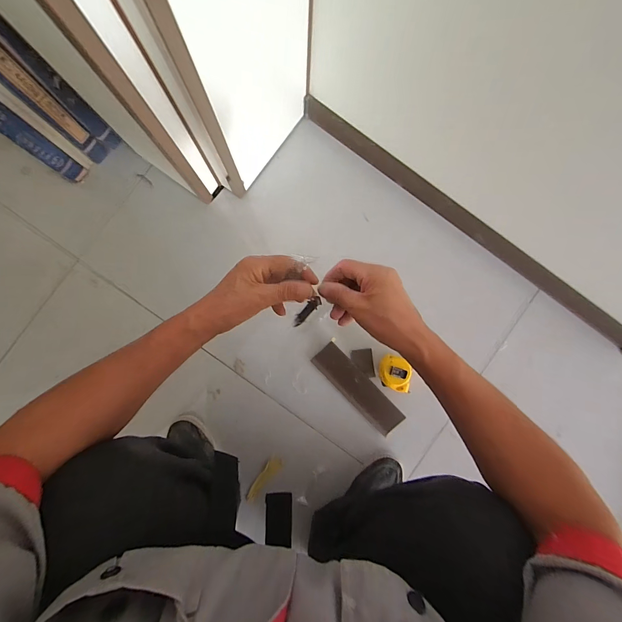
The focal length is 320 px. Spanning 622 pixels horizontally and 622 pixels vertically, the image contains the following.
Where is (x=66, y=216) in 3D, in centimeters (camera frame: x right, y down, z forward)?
(-48.7, -18.8, 62.9)

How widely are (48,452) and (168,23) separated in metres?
0.38

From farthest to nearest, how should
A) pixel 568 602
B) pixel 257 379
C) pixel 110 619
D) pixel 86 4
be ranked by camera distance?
pixel 257 379 > pixel 86 4 > pixel 568 602 > pixel 110 619

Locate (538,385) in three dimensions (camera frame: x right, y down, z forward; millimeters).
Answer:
(491, 160, 681)

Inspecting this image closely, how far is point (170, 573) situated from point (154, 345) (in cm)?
18.6

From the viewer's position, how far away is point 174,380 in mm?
730

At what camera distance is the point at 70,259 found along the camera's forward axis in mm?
636

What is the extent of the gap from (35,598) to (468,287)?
71.8cm

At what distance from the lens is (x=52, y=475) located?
0.887 ft

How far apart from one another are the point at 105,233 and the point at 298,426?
21.91 inches

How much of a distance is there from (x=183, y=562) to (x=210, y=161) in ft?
1.78

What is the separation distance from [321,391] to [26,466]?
0.47 meters

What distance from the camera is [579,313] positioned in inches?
26.58

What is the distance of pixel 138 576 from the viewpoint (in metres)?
0.21

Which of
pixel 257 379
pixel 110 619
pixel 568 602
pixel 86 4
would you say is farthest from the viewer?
pixel 257 379

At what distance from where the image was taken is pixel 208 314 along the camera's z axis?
341mm

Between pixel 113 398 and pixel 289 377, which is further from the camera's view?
pixel 289 377

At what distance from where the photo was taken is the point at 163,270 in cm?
65.6

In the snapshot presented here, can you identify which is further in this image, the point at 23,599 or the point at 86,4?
the point at 86,4

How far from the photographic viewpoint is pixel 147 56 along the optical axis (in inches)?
12.87

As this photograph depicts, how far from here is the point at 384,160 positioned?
2.132 feet

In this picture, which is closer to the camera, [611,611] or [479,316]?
[611,611]

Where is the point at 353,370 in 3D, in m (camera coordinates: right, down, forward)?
(0.088, 0.122, 0.651)
